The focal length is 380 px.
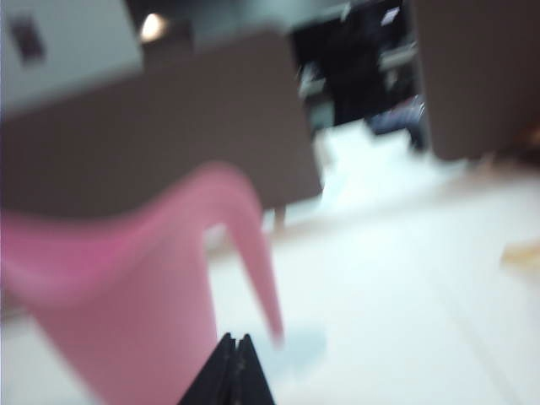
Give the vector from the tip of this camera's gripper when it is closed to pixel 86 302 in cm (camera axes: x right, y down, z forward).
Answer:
(-13.2, 3.9, 19.4)

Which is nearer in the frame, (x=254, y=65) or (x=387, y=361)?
(x=387, y=361)

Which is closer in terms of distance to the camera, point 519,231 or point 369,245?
point 519,231

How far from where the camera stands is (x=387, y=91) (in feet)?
9.73

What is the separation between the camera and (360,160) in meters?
1.01

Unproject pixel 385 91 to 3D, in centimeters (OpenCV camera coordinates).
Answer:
(85.0, -84.6, 296.7)

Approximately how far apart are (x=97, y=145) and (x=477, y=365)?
0.68 meters

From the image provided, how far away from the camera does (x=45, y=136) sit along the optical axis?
28.07 inches

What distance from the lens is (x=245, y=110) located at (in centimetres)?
69.1

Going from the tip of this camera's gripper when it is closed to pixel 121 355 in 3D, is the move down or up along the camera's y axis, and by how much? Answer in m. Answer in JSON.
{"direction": "down", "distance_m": 0.089}

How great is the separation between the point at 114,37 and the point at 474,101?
2.12 meters

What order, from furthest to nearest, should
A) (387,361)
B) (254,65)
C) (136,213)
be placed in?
(136,213) > (254,65) > (387,361)

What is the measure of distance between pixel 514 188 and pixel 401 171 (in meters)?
0.25

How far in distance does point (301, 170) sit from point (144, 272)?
47.6 centimetres

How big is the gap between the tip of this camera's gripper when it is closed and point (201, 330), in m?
0.27

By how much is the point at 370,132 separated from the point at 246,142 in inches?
24.83

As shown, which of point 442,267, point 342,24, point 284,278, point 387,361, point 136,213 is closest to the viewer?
point 387,361

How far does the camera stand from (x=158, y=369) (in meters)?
0.33

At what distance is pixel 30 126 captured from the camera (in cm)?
70.7

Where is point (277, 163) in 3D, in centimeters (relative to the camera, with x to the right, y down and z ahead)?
(0.4, -7.2, 72.8)

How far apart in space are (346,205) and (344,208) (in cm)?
1.4

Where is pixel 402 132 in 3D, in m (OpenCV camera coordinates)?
(0.378, -0.203, 1.144)

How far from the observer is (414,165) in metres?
0.86

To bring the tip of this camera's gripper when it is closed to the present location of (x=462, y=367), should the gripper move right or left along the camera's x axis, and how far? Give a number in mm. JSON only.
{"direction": "right", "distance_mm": 177}

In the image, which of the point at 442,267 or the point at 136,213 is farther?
the point at 136,213

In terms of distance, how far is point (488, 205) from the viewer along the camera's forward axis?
59.6 centimetres

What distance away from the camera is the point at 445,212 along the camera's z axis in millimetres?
615
